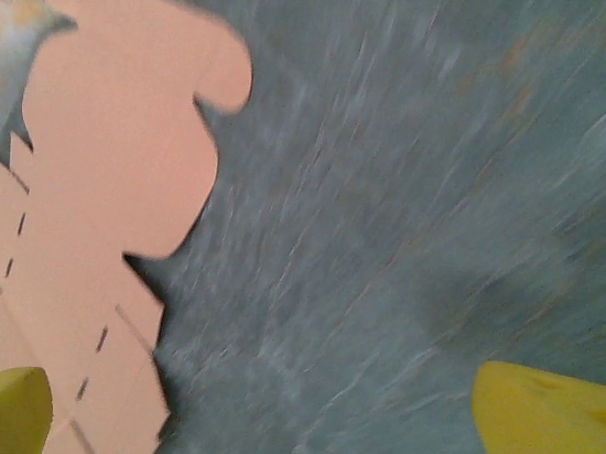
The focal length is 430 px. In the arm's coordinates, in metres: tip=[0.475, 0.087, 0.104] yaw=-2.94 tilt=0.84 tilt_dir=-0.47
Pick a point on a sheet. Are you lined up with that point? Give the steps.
Sheet: at (110, 181)
Where the gripper would land if lowered straight down: (415, 321)
Offset right in the image ≈ -0.195 m
Offset up in the image ≈ 0.068 m
Image right, in the arm's axes = (cos(yaw), sin(yaw)) = (cos(-2.94), sin(-2.94)) = (-0.980, -0.200)
Image up, in the arm's axes = (-sin(yaw), cos(yaw)) = (0.200, -0.980)
Move = offset right · image right + offset up · image up = -0.195 · (-0.980, -0.200) + 0.068 · (0.200, -0.980) = (0.205, -0.028) m
Goal = tip + move = (0.475, 0.087) + (0.205, -0.028) = (0.680, 0.059) m
Length of the move = √(0.205² + (-0.028)²) = 0.207 m
Lined up (within 0.02 m)? 0.207 ≥ 0.02, so no
